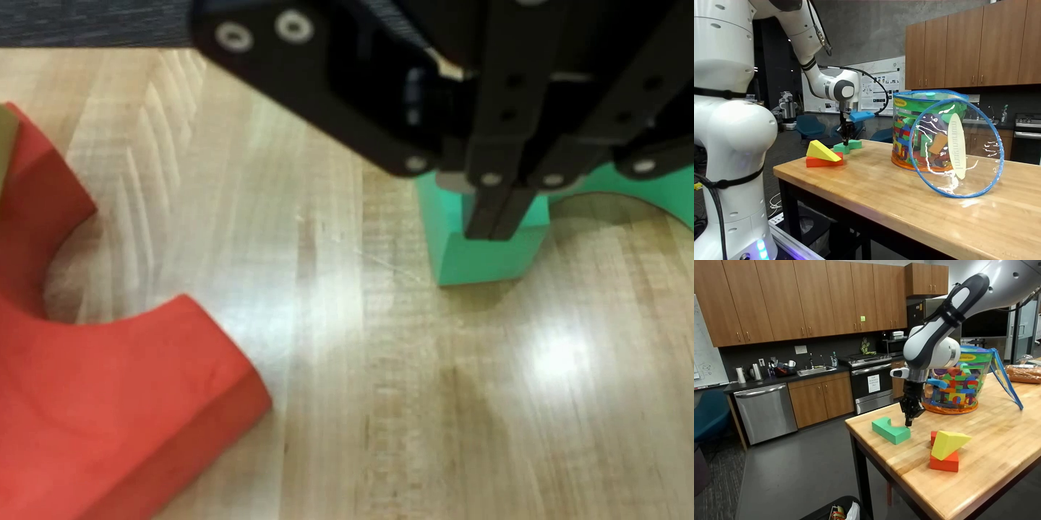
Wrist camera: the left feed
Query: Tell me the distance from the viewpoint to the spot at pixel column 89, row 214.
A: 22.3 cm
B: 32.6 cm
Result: A: 22.3 cm
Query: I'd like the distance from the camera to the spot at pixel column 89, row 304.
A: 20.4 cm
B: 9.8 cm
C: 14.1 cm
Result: A: 20.4 cm
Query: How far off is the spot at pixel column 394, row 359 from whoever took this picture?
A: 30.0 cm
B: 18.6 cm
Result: B: 18.6 cm
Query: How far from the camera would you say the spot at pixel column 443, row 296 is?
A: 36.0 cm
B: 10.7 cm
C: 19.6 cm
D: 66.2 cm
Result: C: 19.6 cm
